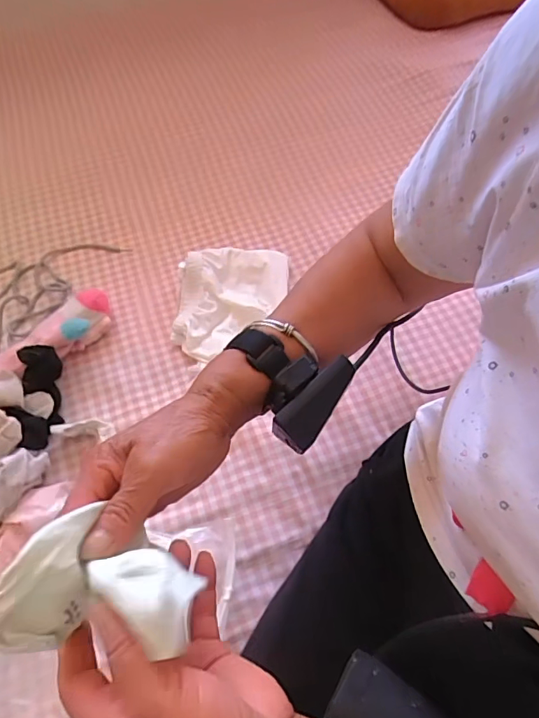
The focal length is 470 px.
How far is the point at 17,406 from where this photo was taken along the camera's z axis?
0.604 m

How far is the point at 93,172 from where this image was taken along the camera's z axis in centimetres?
84.4

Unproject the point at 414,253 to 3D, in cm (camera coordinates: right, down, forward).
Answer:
(9.5, -6.7, 30.6)

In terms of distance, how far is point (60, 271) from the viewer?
767 mm

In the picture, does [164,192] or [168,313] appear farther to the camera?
[164,192]

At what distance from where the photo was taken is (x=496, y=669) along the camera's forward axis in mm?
264

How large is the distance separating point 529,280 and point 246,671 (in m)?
0.245

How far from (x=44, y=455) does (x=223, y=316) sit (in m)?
0.281

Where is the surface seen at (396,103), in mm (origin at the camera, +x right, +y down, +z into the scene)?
(240, -470, 899)

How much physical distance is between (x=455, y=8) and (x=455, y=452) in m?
1.064

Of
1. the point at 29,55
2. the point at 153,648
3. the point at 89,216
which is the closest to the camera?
the point at 153,648

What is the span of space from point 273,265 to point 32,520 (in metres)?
0.458

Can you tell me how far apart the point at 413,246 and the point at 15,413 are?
0.494m

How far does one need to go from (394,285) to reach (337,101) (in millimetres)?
697

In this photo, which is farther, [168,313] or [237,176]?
[237,176]

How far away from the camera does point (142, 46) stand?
102.2 cm

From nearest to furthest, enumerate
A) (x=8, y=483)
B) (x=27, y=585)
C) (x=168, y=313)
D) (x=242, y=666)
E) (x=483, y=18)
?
(x=27, y=585)
(x=242, y=666)
(x=8, y=483)
(x=168, y=313)
(x=483, y=18)

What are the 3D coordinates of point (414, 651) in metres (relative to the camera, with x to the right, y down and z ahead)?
(0.094, 0.190, 0.283)

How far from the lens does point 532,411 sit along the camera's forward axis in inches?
8.44

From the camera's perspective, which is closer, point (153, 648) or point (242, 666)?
point (153, 648)

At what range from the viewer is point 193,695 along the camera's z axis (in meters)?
0.203

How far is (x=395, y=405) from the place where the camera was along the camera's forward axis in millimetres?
600

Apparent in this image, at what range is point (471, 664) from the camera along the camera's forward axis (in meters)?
0.271
